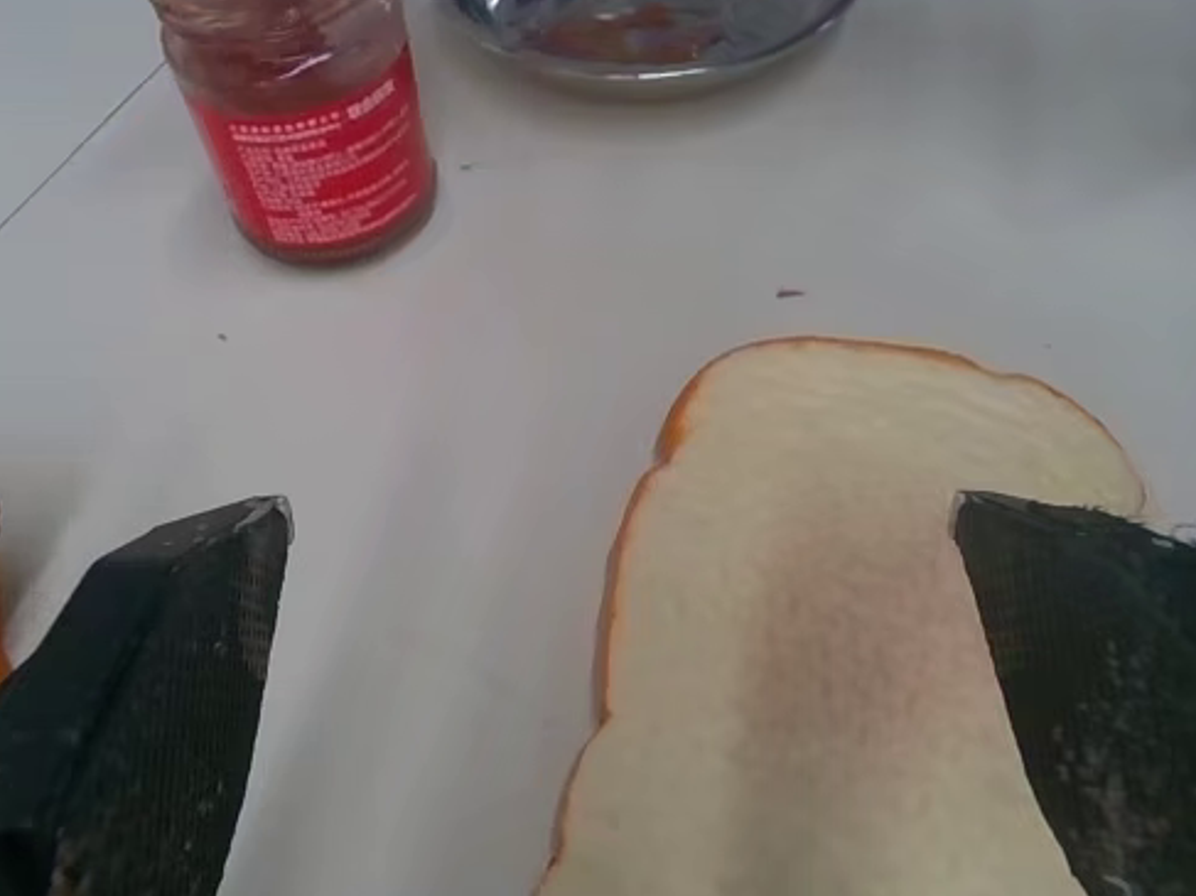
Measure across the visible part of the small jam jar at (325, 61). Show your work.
Physical size ~ 5.3 cm
Opposite edges: (190, 107), (406, 35)
Size in pixels = sqrt((406 - 190)**2 + (107 - 35)**2) = 228 px
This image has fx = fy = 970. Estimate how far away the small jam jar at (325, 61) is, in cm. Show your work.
Distance = focal length * physical size / size in pixels = 970 * 5.3 / 228 = 22.5 cm
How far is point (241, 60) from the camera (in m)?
0.208
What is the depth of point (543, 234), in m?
0.261
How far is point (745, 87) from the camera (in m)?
0.294
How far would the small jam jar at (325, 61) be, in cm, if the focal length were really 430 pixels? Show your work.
Distance = focal length * physical size / size in pixels = 430 * 5.3 / 228 = 10.0 cm
